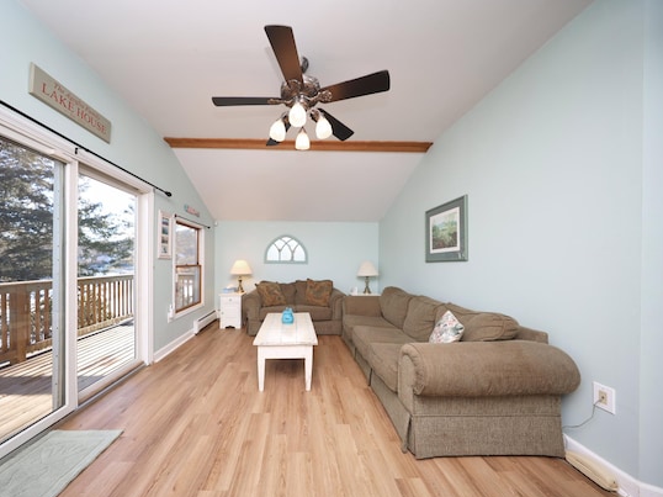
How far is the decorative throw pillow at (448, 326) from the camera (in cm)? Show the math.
Edges: (432, 330), (464, 330)
Real span ≈ 23.6 cm
Span in the image = 464 − 432 = 32 px
Focal length ≈ 250 px
Distance from the camera = focal length × real span / span in the image = 250 × 23.6 / 32 = 184.4 cm
